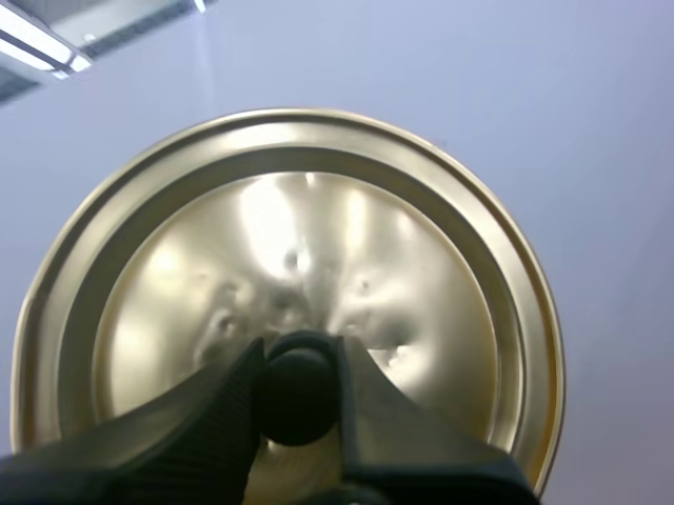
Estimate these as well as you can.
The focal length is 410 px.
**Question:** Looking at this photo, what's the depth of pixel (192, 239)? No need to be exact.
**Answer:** 15 cm

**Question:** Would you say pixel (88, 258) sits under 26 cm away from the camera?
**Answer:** yes

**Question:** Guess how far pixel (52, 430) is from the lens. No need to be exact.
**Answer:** 14 cm

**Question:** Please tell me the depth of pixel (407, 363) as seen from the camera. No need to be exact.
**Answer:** 15 cm

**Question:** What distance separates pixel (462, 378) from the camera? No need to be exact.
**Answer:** 15 cm

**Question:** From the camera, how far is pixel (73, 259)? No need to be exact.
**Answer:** 14 cm

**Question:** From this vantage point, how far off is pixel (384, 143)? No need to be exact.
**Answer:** 15 cm

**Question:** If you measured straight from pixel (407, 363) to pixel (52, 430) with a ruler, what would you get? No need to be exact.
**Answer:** 12 cm

